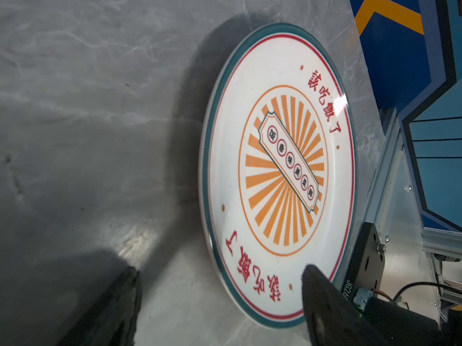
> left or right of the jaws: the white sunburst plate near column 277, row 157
right
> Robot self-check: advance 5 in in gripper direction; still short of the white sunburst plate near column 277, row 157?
no
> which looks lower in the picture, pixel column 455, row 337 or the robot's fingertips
pixel column 455, row 337
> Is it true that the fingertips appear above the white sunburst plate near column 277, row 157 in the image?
no
